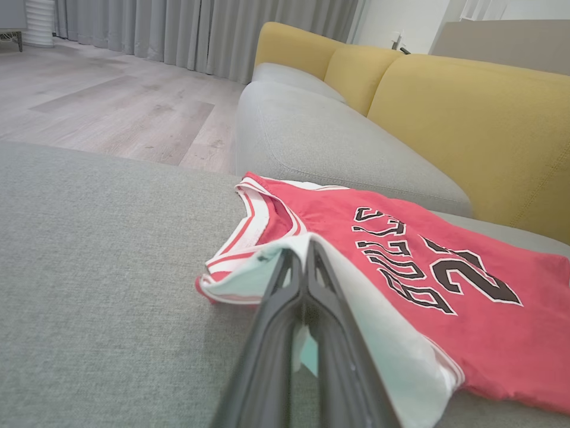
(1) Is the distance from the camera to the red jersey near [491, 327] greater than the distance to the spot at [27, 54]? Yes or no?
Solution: no
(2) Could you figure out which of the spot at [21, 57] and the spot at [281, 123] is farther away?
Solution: the spot at [21, 57]
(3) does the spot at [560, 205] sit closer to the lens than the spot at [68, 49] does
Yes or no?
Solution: yes
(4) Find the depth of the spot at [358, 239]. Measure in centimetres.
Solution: Somewhere near 29.1 cm.
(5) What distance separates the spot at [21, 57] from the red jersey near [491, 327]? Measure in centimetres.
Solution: roughly 293.1 cm
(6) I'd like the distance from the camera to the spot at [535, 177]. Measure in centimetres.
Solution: Estimated at 62.2 cm.
